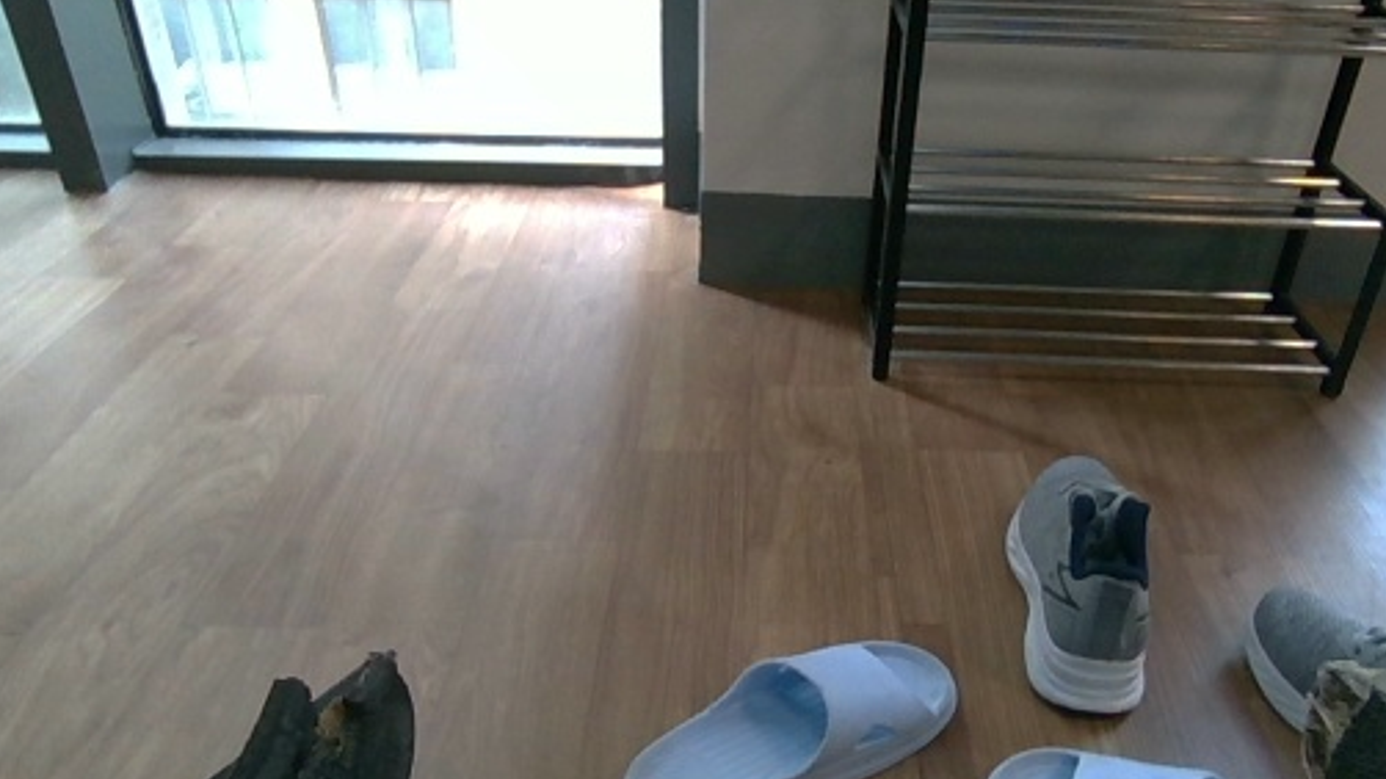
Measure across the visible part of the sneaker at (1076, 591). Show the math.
Real size ≈ 18.5 cm
Endpoints: (1076, 457), (1076, 708)
Apparent size = 708 - 457 = 251 px
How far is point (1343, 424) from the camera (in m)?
1.047
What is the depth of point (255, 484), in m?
1.008
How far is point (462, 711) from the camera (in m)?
0.765
